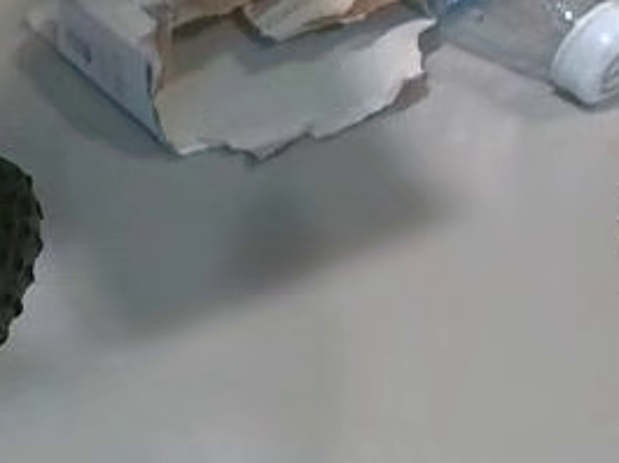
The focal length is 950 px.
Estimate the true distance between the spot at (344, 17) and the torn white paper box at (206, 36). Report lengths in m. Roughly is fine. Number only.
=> 0.05
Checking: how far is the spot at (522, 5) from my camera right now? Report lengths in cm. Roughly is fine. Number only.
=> 29
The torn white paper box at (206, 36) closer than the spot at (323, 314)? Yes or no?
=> No.
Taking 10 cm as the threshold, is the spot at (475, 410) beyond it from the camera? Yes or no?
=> Yes.
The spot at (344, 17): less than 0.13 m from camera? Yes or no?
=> No.
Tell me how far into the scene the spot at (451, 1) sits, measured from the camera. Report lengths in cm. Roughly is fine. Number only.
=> 30
